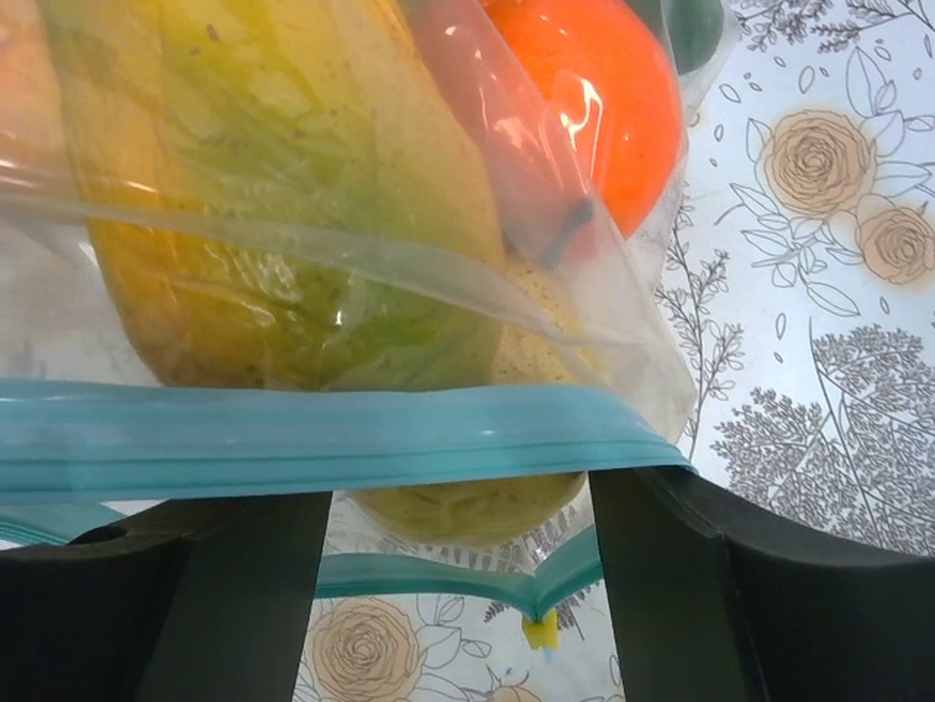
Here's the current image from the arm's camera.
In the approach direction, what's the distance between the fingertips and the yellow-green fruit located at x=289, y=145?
Around 2 cm

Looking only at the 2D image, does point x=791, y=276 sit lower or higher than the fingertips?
Higher

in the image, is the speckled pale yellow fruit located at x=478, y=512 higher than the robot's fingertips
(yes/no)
No

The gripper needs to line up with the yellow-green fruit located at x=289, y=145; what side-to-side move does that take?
3 cm left

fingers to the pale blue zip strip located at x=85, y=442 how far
Around 9 cm

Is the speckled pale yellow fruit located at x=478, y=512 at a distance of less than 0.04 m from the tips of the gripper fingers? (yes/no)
Yes

